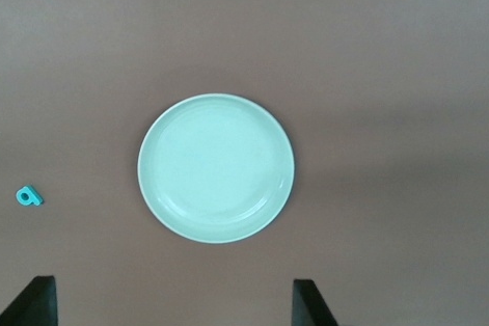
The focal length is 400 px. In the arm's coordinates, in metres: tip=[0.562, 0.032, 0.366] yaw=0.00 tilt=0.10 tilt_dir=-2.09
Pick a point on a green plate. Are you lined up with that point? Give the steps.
Green plate: at (217, 168)
Going straight down, the gripper lands at: (208, 130)
Offset right in the image ≈ 0.012 m
Offset up in the image ≈ -0.052 m
Image right, in the arm's axes = (cos(yaw), sin(yaw)) = (cos(0.00), sin(0.00)) = (1.000, 0.000)
Image up, in the arm's axes = (-sin(yaw), cos(yaw)) = (0.000, 1.000)
Move = offset right × image right + offset up × image up = 0.012 × (1.000, 0.000) + (-0.052) × (0.000, 1.000) = (0.012, -0.052) m
New position = tip + move = (0.562, 0.032) + (0.012, -0.052) = (0.574, -0.020) m
Length of the move = √(0.012² + (-0.052)²) = 0.053 m
Lined up (within 0.02 m)? 0.053 ≥ 0.02, so no
